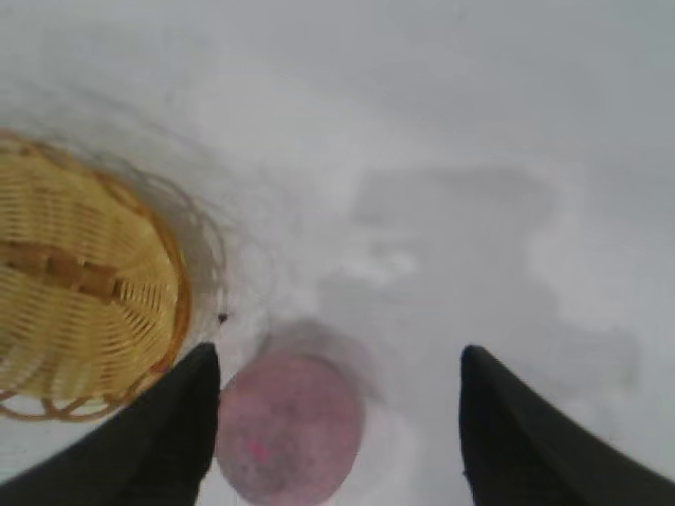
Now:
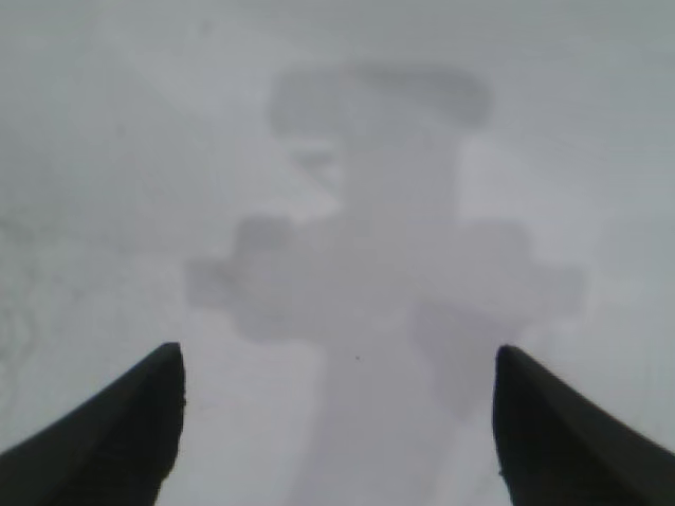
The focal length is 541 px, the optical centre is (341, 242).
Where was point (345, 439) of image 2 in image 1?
[608, 412]
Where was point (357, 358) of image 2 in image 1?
[623, 320]
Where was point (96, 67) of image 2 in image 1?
[370, 38]
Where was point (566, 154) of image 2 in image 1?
out of view
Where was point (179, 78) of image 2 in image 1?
[446, 44]
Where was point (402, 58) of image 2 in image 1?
out of view
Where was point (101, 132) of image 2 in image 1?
[368, 96]
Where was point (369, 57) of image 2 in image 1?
out of view
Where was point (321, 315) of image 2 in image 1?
[582, 274]
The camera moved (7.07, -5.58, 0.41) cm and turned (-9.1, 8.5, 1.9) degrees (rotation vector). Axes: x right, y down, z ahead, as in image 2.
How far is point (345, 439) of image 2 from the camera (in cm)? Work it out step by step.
In image 1: (608, 412)
Lens distortion: small
With the camera's turn undone = (608, 412) rotated by (9.1, -8.5, -1.9) degrees = (511, 308)
Parallax in x = 511 - 345 = 166 px
Pixels from centre = 511 - 341 = 170 px
Depth = (focal length · move right - pixels from centre · move ahead) / parallax = (541 · 7.07 - 170 · 0.41) / 166 = (3824.87 - 69.7) / 166 = 3755.17 / 166 = 22.6 cm
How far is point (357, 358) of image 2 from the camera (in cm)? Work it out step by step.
In image 1: (623, 320)
Lens distortion: small
With the camera's turn undone = (623, 320) rotated by (9.1, -8.5, -1.9) degrees = (526, 224)
Parallax in x = 526 - 357 = 169 px
Pixels from centre = 526 - 341 = 185 px
Depth = (focal length · move right - pixels from centre · move ahead) / parallax = (541 · 7.07 - 185 · 0.41) / 169 = (3824.87 - 75.85) / 169 = 3749.02 / 169 = 22.2 cm
